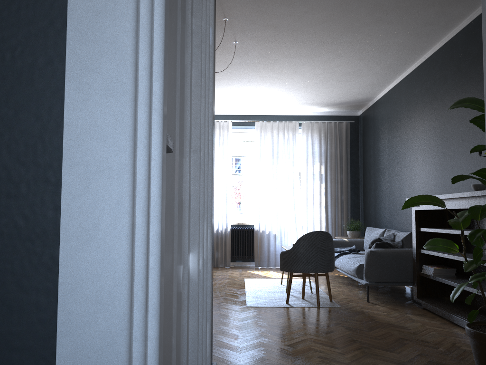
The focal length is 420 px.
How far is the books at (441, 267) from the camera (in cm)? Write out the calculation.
Opposite edges: (422, 267), (455, 268)
Real size ≈ 34.1 cm
Size in the image = √((455 - 422)² + (268 - 267)²) = 33 px
Distance from the camera = focal length · real size / size in the image = 420 · 34.1 / 33 = 434.0 cm
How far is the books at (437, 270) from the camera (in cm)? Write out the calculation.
Opposite edges: (422, 269), (455, 271)
Real size ≈ 34.8 cm
Size in the image = √((455 - 422)² + (271 - 269)²) = 33 px
Distance from the camera = focal length · real size / size in the image = 420 · 34.8 / 33 = 442.9 cm
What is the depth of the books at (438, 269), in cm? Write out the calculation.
Opposite edges: (422, 268), (455, 269)
Real size ≈ 34.8 cm
Size in the image = √((455 - 422)² + (269 - 268)²) = 33 px
Distance from the camera = focal length · real size / size in the image = 420 · 34.8 / 33 = 442.9 cm
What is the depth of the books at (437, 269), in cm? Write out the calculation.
Opposite edges: (422, 268), (455, 271)
Real size ≈ 34.5 cm
Size in the image = √((455 - 422)² + (271 - 268)²) = 33 px
Distance from the camera = focal length · real size / size in the image = 420 · 34.5 / 33 = 439.1 cm
